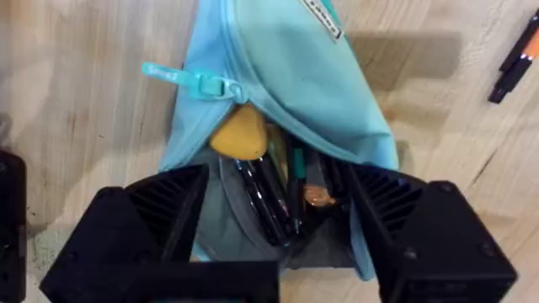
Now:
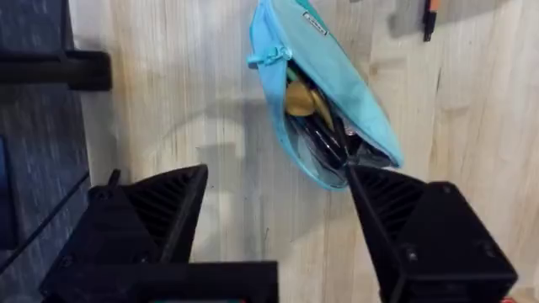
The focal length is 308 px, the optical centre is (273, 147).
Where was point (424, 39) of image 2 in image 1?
[491, 98]
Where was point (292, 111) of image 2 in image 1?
[223, 148]
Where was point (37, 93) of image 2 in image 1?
out of view
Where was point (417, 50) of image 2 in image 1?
[472, 109]
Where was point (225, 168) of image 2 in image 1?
[134, 174]
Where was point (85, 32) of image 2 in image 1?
out of view
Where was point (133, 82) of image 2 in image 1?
[24, 11]
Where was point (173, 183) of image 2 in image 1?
on the gripper
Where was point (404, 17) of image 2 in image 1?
[474, 49]
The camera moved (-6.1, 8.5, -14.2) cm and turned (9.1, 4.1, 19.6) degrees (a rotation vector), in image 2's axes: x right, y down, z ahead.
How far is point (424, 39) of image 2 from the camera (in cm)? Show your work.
Same point in image 1: (491, 98)
Lens distortion: small
Without the rotation = (491, 98) rotated by (-9.1, -4.1, -19.6) degrees = (436, 86)
Parallax in y = 86 − 39 = 47 px
Pixels from centre = 86 − 147 = -61 px
Depth = (focal length × move down − pixels from centre × move ahead) / parallax = (308 × 8.5 − (-61) × (-14.2)) / 47 = (2618 − 866.2) / 47 = 1751.8 / 47 = 37.3 cm
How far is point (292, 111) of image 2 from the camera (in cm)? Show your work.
Same point in image 1: (223, 148)
Lens distortion: small
Without the rotation = (223, 148) rotated by (-9.1, -4.1, -19.6) degrees = (211, 218)
Parallax in y = 218 − 111 = 107 px
Pixels from centre = 218 − 147 = 71 px
Depth = (focal length × move down − pixels from centre × move ahead) / parallax = (308 × 8.5 − 71 × (-14.2)) / 107 = (2618 − (-1008.2)) / 107 = 3626.2 / 107 = 33.9 cm
